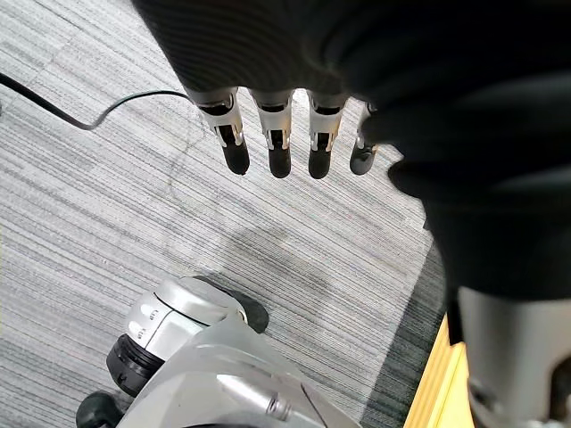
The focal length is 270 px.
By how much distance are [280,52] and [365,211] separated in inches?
23.78

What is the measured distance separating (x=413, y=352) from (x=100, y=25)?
992mm

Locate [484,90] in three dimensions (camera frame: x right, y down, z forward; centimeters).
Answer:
(4.0, -2.8, 5.7)

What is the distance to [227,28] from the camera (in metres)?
0.08

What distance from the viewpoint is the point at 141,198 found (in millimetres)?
526

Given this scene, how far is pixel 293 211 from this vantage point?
0.61 meters

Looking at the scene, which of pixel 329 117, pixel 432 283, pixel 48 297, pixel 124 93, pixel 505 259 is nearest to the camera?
pixel 505 259

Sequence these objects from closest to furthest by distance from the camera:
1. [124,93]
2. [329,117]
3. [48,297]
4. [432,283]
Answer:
[329,117] → [48,297] → [124,93] → [432,283]

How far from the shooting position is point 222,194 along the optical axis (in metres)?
0.57

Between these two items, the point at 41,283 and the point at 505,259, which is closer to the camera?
the point at 505,259

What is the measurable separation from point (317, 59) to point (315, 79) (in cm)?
2.8

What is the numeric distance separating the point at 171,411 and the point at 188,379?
0.60 inches

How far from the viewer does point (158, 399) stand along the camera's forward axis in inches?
5.56

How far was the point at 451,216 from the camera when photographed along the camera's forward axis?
0.242 feet

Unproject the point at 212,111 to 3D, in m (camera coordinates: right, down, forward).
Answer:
(-0.045, -0.061, 0.147)

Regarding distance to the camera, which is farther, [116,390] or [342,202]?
[342,202]

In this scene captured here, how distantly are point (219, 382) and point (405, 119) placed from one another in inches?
5.97

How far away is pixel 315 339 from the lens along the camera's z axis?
58.8 centimetres

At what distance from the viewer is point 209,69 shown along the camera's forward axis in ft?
0.34

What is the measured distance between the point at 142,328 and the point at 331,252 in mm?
429

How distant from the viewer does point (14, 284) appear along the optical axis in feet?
1.48

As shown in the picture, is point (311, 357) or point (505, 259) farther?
point (311, 357)

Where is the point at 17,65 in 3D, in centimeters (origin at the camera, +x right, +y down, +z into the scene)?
(-52.1, -29.5, 49.3)
